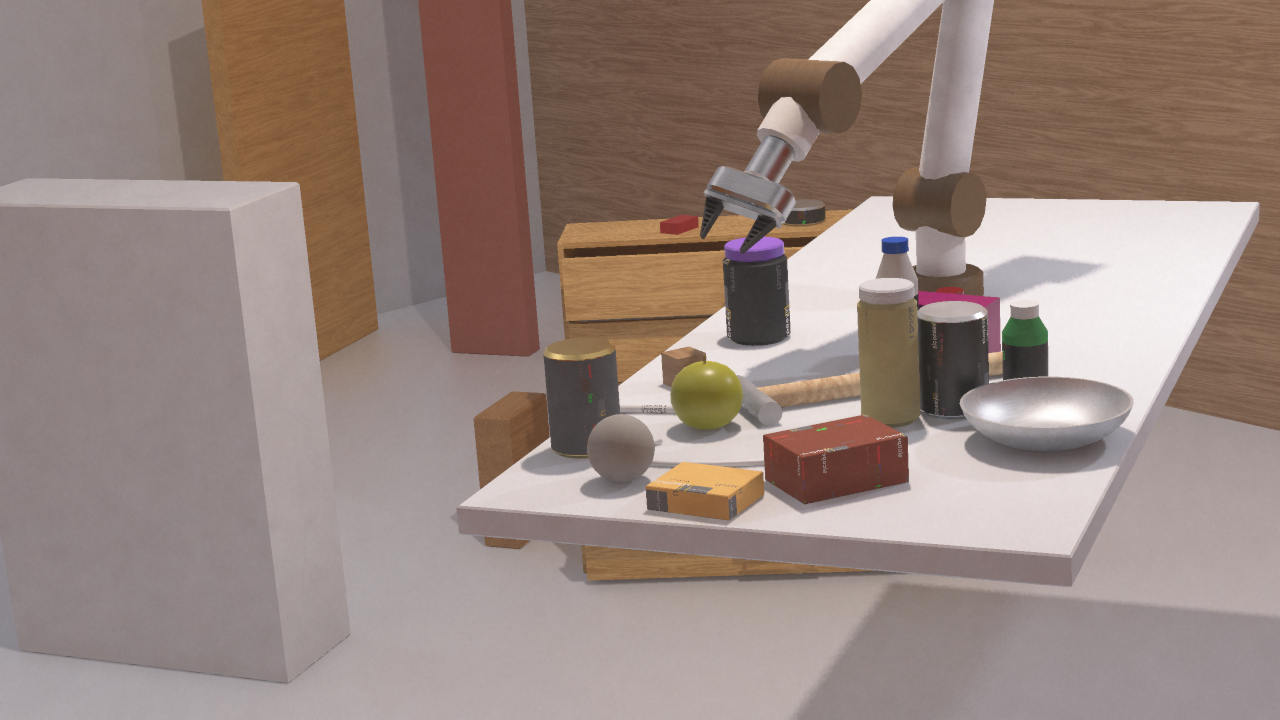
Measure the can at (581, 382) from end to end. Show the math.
True size ~ 12.1 cm
Edge pixels: (578, 338), (587, 457)
Size in pixels = sqrt((587 - 578)**2 + (457 - 338)**2) = 119 px
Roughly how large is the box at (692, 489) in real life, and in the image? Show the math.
True size ~ 10.7 cm
Edge pixels: (648, 484), (760, 497)
Size in pixels = sqrt((760 - 648)**2 + (497 - 484)**2) = 113 px
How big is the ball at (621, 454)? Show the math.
True size ~ 6.5 cm
Edge pixels: (621, 414), (621, 481)
Size in pixels = 481 - 414 = 67 px
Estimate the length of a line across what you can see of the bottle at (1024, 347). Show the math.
True size ~ 8.1 cm
Edge pixels: (1023, 300), (1025, 376)
Size in pixels = sqrt((1025 - 1023)**2 + (376 - 300)**2) = 76 px
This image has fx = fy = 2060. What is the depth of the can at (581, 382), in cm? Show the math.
Depth = focal length * true size / size in pixels = 2060 * 12.1 / 119 = 209.5 cm
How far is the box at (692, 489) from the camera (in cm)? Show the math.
Depth = focal length * true size / size in pixels = 2060 * 10.7 / 113 = 195.1 cm
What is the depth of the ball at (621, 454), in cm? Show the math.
Depth = focal length * true size / size in pixels = 2060 * 6.5 / 67 = 199.9 cm
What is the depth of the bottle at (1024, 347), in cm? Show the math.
Depth = focal length * true size / size in pixels = 2060 * 8.1 / 76 = 219.6 cm
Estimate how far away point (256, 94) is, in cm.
525.2
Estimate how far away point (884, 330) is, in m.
2.10
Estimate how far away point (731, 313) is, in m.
2.46
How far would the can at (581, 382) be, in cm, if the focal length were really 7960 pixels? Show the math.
Depth = focal length * true size / size in pixels = 7960 * 12.1 / 119 = 809.4 cm
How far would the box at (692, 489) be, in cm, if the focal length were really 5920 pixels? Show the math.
Depth = focal length * true size / size in pixels = 5920 * 10.7 / 113 = 560.6 cm
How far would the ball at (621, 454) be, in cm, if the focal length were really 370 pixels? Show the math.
Depth = focal length * true size / size in pixels = 370 * 6.5 / 67 = 35.9 cm
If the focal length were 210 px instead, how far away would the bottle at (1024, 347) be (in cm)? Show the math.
Depth = focal length * true size / size in pixels = 210 * 8.1 / 76 = 22.4 cm
